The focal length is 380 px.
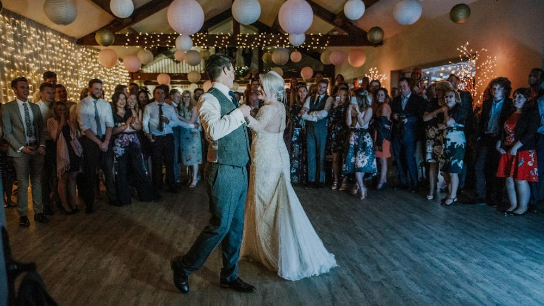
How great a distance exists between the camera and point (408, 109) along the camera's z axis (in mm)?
5355

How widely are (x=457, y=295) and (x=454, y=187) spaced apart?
253 cm

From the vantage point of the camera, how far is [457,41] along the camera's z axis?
732 cm

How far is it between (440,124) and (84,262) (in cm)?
419

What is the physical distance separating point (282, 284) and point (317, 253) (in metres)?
0.36

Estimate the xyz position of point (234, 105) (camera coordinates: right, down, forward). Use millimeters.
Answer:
(-232, -290, 2316)

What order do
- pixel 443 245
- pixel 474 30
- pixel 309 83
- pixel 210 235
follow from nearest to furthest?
1. pixel 210 235
2. pixel 443 245
3. pixel 474 30
4. pixel 309 83

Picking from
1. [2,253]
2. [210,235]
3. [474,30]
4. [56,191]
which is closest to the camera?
[2,253]

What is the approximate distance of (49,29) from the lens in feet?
27.2

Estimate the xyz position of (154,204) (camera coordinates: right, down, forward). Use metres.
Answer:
(-1.54, 0.68, 4.96)

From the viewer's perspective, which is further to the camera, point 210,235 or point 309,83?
point 309,83

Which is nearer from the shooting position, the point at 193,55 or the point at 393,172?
the point at 393,172

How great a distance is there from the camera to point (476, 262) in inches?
117

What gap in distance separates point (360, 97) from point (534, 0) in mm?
3105

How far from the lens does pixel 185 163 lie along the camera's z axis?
237 inches

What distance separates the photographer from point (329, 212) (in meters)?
4.45

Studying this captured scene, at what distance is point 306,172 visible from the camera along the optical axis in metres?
5.99

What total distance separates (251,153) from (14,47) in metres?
6.14

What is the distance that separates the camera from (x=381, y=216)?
14.0 ft

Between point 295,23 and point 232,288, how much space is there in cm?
442

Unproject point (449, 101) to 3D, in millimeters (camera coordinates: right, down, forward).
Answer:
(2158, -621, 4594)

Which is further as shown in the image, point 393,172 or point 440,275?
point 393,172

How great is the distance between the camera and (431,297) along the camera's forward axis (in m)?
2.43
